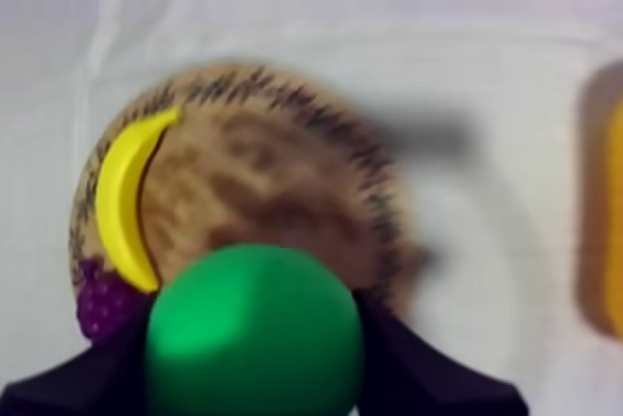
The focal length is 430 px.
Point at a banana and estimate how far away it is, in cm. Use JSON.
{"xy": [129, 154], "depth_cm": 32.6}
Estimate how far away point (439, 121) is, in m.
0.291
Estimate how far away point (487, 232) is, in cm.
28.1
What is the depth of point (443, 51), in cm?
28.8
